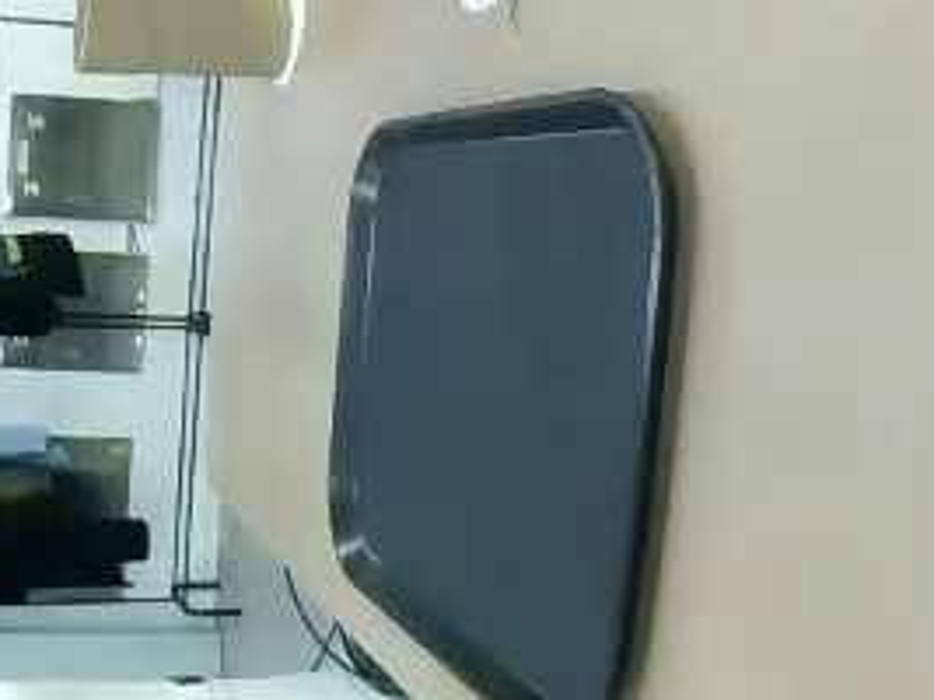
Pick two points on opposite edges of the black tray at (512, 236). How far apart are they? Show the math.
Actual size ≈ 26.1 cm
Edge pixels: (479, 692), (524, 103)
Size in pixels = √((524 - 479)² + (692 - 103)²) = 591 px
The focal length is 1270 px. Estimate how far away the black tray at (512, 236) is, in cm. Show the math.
Distance = focal length × actual size / size in pixels = 1270 × 26.1 / 591 = 56.1 cm
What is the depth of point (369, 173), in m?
0.721
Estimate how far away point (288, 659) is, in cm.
371.6
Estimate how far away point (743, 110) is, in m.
0.402
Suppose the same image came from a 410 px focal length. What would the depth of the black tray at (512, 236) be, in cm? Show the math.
Distance = focal length × actual size / size in pixels = 410 × 26.1 / 591 = 18.1 cm
